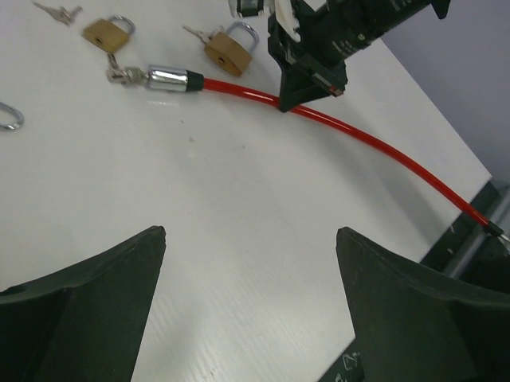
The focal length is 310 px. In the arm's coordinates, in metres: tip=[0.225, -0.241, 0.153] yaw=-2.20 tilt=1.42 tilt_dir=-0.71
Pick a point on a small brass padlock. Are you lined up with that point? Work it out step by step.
Small brass padlock: at (103, 33)
Going straight down, the gripper lands at: (176, 294)
Gap right in the image: about -0.117 m
Gap up in the image: about 0.259 m
Image right, in the arm's axes = (cos(yaw), sin(yaw)) = (cos(-2.20), sin(-2.20)) = (-0.589, -0.808)
Image up, in the arm's axes = (-sin(yaw), cos(yaw)) = (0.808, -0.589)
Move = gap right * image right + gap up * image up = -0.117 * (-0.589, -0.808) + 0.259 * (0.808, -0.589) = (0.278, -0.058) m
New position = tip + move = (0.225, -0.241) + (0.278, -0.058) = (0.503, -0.299) m
Length of the move = sqrt(0.278^2 + (-0.058)^2) = 0.284 m
Lined up (within 0.02 m)? 0.284 >= 0.02, so no
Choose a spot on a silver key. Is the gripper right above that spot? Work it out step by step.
Silver key: at (60, 15)
Going straight down, the gripper lands at: (176, 294)
Gap right in the image: about -0.163 m
Gap up in the image: about 0.275 m
Image right, in the arm's axes = (cos(yaw), sin(yaw)) = (cos(-2.20), sin(-2.20)) = (-0.589, -0.808)
Image up, in the arm's axes = (-sin(yaw), cos(yaw)) = (0.808, -0.589)
Move = gap right * image right + gap up * image up = -0.163 * (-0.589, -0.808) + 0.275 * (0.808, -0.589) = (0.318, -0.030) m
New position = tip + move = (0.225, -0.241) + (0.318, -0.030) = (0.543, -0.271) m
Length of the move = sqrt(0.318^2 + (-0.030)^2) = 0.319 m
Lined up (within 0.02 m)? 0.319 >= 0.02, so no
